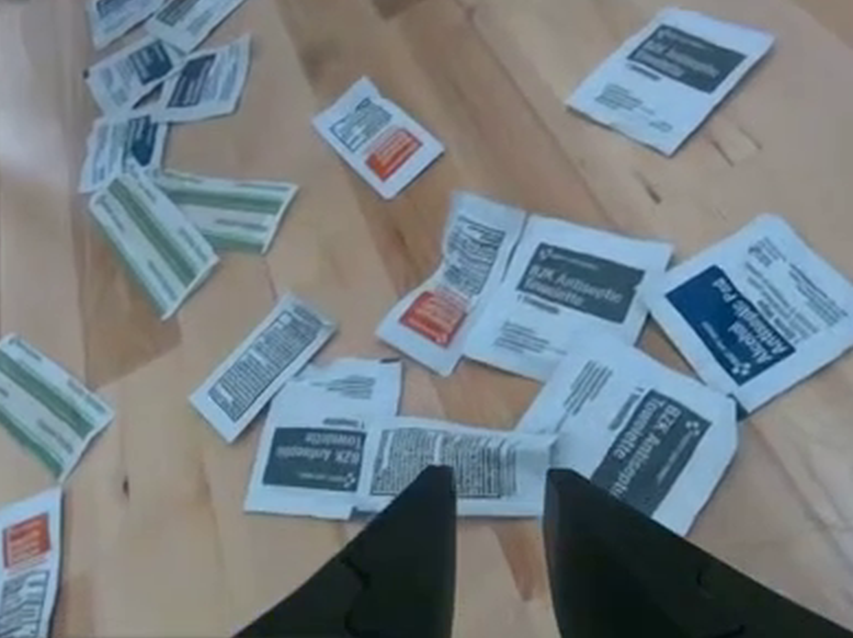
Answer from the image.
Is the green-striped packet at pixel (25, 391) on the left or right of the gripper as seen in the photo? Return JSON.
Answer: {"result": "left"}
Tell me the gap between the fingertips and the white packet at pixel (663, 82). Answer in inches. A rough figure will do. Return JSON.
Answer: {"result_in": 8}
Compute the distance along the gripper's forward axis from the finger tips to the green-striped packet at pixel (25, 391). Answer in inches. A rough figure will do. Return JSON.
Answer: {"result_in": 7}
